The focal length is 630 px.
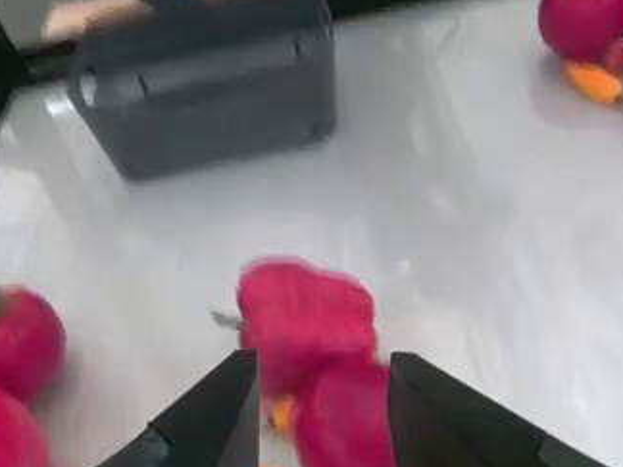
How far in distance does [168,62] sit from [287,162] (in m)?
0.15

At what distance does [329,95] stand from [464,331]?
0.20m

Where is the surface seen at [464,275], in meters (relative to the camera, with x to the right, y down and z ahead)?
(0.090, 0.026, 0.376)

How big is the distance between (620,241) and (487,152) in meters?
0.11

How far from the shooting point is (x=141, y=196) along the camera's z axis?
0.48m

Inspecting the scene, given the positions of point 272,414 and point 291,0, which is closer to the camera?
point 272,414

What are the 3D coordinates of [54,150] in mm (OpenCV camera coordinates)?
(-228, -73, 542)

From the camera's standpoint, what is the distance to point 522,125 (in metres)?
0.46

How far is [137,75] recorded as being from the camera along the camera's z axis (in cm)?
53.8

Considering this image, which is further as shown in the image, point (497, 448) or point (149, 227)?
point (149, 227)

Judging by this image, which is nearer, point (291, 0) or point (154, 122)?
point (154, 122)

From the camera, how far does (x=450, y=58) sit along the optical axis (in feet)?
1.75

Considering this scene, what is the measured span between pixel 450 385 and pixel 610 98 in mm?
425

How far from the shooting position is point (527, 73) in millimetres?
500

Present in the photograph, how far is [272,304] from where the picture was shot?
309 mm

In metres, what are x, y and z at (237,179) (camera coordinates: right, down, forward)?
(-0.057, -0.040, 0.472)

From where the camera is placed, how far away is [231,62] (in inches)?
21.15

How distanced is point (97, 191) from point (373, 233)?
230 mm

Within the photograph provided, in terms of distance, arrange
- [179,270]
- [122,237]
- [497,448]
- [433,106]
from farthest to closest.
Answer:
[433,106] > [122,237] > [179,270] > [497,448]

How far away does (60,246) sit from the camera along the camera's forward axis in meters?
0.45

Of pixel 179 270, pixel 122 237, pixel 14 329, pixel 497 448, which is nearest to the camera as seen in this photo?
pixel 497 448

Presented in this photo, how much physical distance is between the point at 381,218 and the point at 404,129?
3.68 inches

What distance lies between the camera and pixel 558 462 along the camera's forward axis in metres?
0.07
